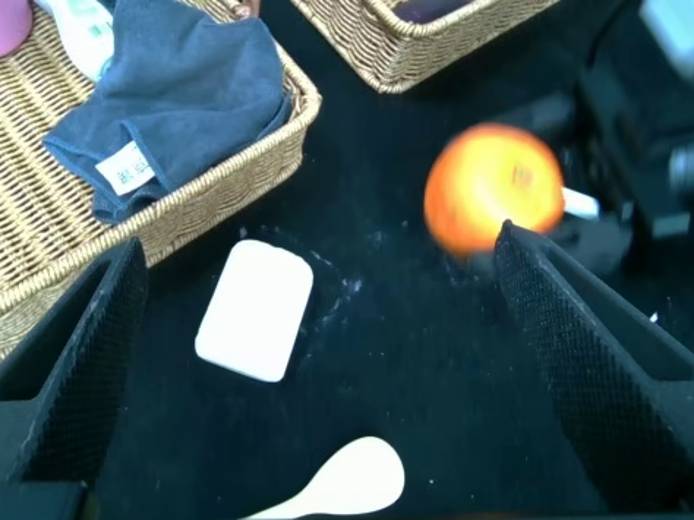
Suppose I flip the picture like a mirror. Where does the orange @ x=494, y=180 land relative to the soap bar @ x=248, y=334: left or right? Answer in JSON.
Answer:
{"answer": "left"}
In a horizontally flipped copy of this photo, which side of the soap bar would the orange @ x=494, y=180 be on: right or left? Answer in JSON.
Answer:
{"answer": "left"}
